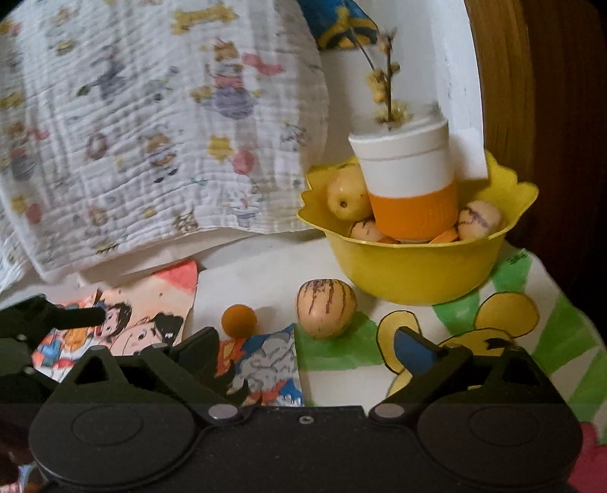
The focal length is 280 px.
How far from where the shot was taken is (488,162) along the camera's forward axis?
240 mm

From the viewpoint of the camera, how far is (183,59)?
215 mm

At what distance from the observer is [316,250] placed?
363 millimetres

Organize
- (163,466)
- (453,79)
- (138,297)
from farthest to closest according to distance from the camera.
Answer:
(138,297) → (453,79) → (163,466)

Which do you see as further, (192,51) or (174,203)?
(174,203)

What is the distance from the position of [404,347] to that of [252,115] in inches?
9.81

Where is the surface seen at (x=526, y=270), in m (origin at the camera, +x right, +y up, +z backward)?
(0.224, -0.009, -0.226)

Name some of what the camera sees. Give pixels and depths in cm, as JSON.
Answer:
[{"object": "small orange fruit", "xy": [238, 320], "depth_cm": 26.3}, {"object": "yellow scalloped bowl", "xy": [417, 265], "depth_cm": 19.0}, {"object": "white-and-orange cup", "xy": [411, 185], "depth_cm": 19.7}, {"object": "yellowish apple", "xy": [347, 195], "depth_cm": 26.2}, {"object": "printed white cloth", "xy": [151, 132], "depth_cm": 26.0}, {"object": "striped pale fruit", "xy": [326, 313], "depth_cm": 22.6}]

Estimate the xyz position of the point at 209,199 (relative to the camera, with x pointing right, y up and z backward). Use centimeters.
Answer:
(-11.2, 7.1, -30.9)

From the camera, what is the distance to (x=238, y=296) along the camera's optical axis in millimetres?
330

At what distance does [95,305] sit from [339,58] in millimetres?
513

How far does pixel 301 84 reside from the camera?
0.24 m

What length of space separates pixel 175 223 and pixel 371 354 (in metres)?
0.27

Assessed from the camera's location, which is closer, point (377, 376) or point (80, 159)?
point (377, 376)

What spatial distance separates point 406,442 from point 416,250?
0.15 metres

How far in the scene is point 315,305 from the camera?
9.00 inches

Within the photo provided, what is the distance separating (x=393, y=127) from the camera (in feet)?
0.59

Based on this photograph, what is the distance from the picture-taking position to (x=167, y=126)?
25.9 centimetres
